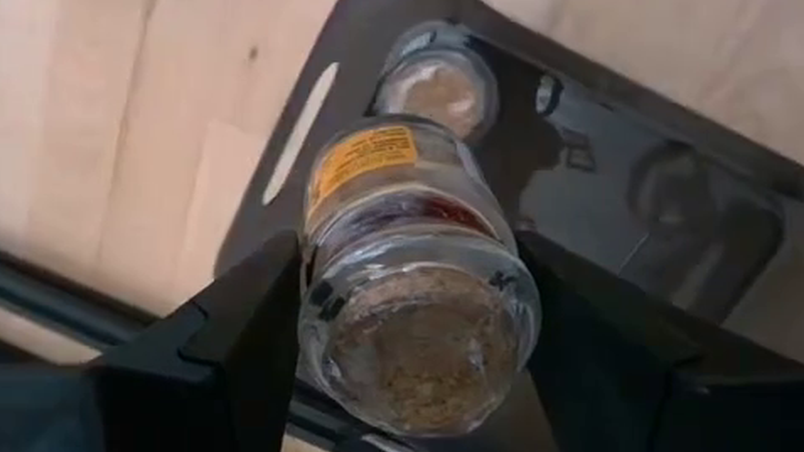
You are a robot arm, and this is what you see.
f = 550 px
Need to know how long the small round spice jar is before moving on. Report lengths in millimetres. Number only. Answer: 60
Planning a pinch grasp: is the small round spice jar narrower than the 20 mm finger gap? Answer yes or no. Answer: no
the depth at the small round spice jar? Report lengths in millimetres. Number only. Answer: 84
